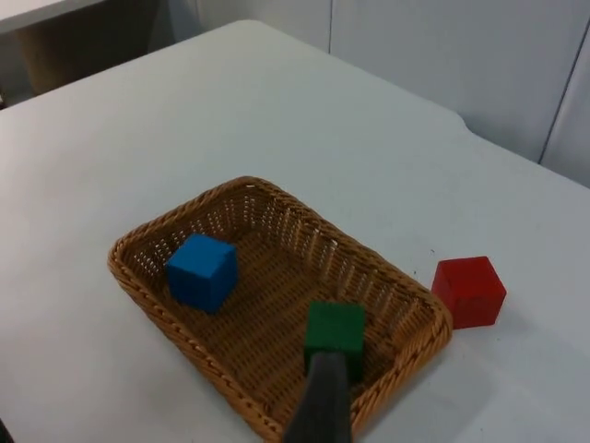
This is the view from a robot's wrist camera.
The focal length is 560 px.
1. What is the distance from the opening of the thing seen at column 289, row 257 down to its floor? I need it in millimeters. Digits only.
55
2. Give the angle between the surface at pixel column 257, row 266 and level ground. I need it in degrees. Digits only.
2
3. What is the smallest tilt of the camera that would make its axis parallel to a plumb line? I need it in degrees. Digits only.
48
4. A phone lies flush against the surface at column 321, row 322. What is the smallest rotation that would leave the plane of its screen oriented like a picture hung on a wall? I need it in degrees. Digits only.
88
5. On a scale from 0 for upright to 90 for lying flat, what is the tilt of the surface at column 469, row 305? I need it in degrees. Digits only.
1
